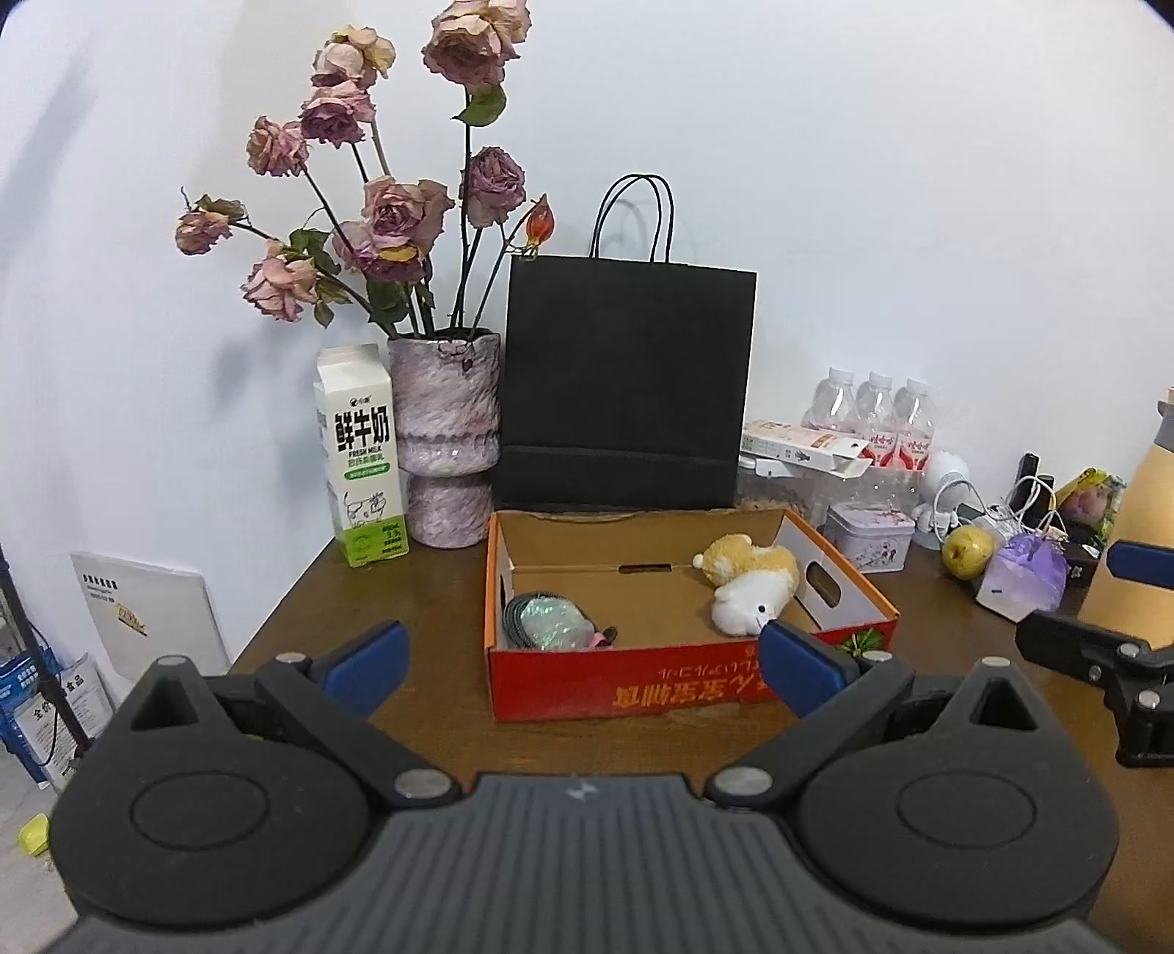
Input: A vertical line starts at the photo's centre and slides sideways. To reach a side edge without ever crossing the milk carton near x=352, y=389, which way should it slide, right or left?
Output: Right.
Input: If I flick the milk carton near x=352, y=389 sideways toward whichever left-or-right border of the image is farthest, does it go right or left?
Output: Right.
